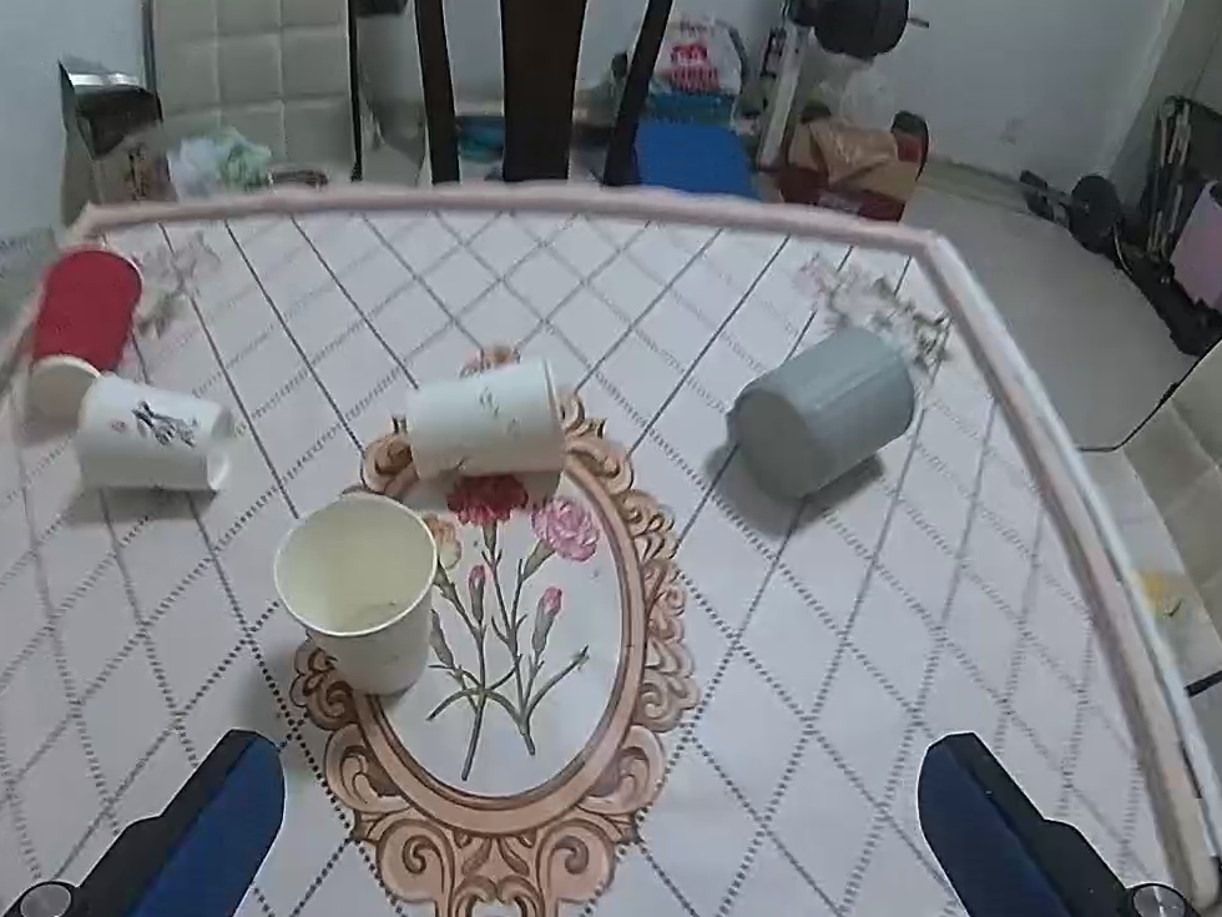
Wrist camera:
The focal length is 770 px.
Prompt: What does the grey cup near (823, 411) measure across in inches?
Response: About 3.0 inches.

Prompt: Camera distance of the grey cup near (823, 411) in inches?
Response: About 17.4 inches.

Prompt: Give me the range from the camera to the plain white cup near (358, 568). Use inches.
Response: About 14.0 inches.

